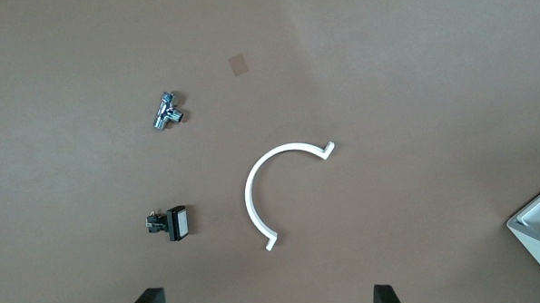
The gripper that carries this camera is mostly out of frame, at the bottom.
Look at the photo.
[INFO] forward reach from the jaw tips to the little metal fitting near (168,113): 15.2 inches
[INFO] forward reach from the jaw tips to the white curved clip near (321,152): 15.2 inches
[INFO] the little metal fitting near (168,113) in-plane end effector correction: 7.2 inches left and 4.0 inches up
[INFO] gripper-frame vertical shift to the white curved clip near (321,152): 1.6 inches up
